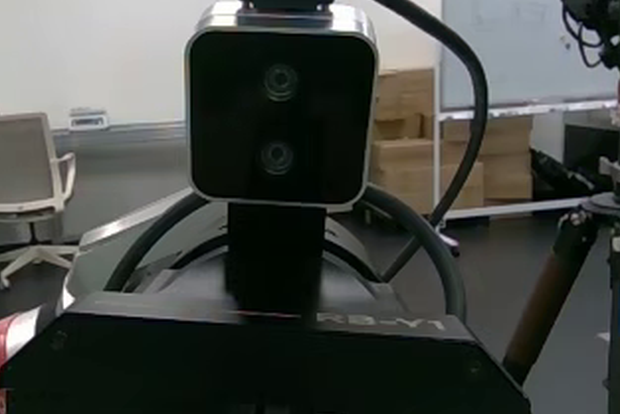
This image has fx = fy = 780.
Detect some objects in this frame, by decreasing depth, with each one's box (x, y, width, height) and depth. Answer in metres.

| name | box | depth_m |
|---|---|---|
| cardboard box | [372, 113, 52, 28] | 5.219 |
| cardboard box | [374, 67, 60, 54] | 5.172 |
| cardboard box | [483, 153, 50, 49] | 5.121 |
| cardboard box | [370, 164, 64, 50] | 5.101 |
| cardboard box | [370, 139, 64, 41] | 5.056 |
| cardboard box | [442, 117, 91, 41] | 5.049 |

